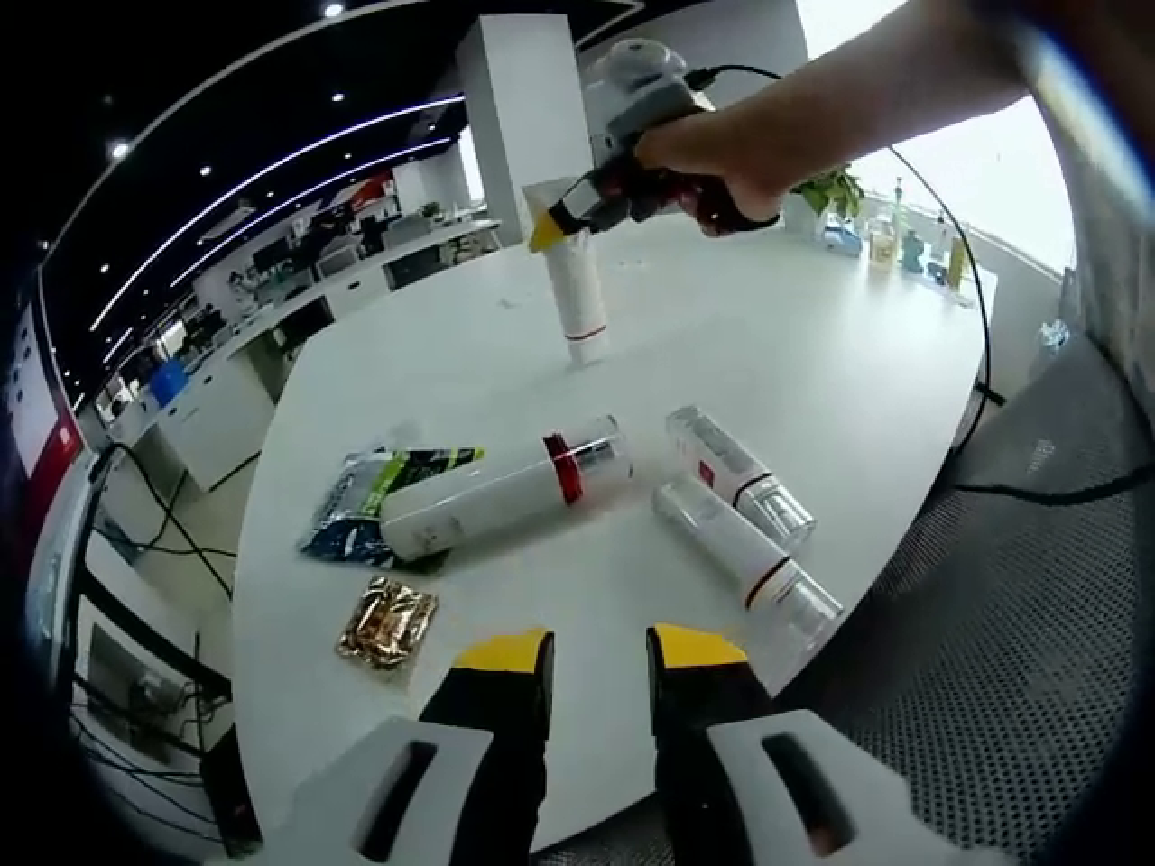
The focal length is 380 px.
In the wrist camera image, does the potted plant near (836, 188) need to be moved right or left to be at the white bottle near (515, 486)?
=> Left.
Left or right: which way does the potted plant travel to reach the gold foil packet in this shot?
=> Left.
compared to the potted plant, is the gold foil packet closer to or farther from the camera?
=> Closer.
